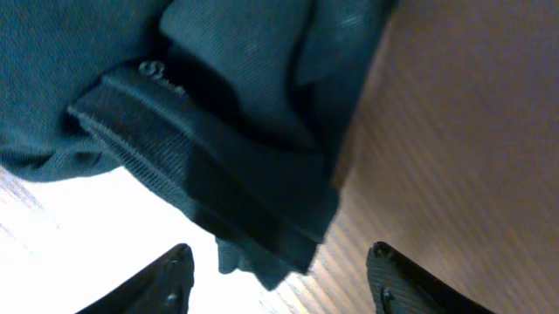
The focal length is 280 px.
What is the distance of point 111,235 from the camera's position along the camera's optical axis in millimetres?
139

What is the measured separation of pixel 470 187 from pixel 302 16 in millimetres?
103

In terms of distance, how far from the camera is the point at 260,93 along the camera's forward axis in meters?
0.09

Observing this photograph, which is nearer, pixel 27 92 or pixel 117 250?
pixel 27 92

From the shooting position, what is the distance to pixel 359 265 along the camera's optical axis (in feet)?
0.44

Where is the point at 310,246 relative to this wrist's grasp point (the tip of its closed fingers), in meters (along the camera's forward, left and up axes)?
(0.012, -0.012, 0.000)

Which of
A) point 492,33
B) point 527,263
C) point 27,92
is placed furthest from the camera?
point 527,263

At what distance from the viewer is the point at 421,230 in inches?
5.09

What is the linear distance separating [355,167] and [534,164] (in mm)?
76

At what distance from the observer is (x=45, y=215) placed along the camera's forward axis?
0.14 metres

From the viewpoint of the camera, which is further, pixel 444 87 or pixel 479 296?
pixel 479 296

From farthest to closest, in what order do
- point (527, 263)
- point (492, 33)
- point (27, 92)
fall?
point (527, 263) → point (492, 33) → point (27, 92)

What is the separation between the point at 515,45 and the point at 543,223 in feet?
0.26

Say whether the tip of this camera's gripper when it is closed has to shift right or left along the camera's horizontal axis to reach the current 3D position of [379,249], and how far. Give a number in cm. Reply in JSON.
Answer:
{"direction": "right", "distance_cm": 3.0}

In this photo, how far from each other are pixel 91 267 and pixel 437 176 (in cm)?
17.4

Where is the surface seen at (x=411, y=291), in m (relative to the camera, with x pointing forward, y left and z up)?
(0.065, -0.030, -0.031)

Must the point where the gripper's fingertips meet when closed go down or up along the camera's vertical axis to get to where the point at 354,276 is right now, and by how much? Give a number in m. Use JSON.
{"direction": "down", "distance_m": 0.024}

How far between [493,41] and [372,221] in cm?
8.8

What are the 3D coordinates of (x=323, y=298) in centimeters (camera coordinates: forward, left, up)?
(14.1, -2.1, -7.1)

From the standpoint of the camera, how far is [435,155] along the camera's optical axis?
12.1cm

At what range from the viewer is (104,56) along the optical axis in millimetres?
83

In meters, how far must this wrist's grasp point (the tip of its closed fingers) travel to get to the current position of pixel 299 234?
0.01

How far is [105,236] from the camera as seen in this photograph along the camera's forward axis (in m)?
0.14

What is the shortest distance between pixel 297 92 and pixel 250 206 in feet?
0.13

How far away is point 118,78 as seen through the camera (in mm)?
85

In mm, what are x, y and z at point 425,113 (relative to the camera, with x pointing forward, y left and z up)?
(117, -60, 18)

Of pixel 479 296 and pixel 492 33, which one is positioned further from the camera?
pixel 479 296
